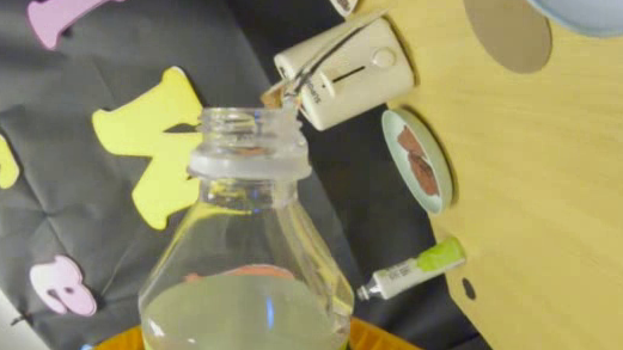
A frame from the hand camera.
### The round tan coaster at [506, 20] is less than 20 inches from camera, true? Yes or no?
Yes.

### Guess how far the bottle at [245, 307] is from the lens. Reply in plain English.
I'd estimate 3.5 inches.

### how far is the bottle at [245, 307] from the cream box-shaped appliance at [346, 72] in real life
Reply in plain English.
The distance is about 18.2 inches.

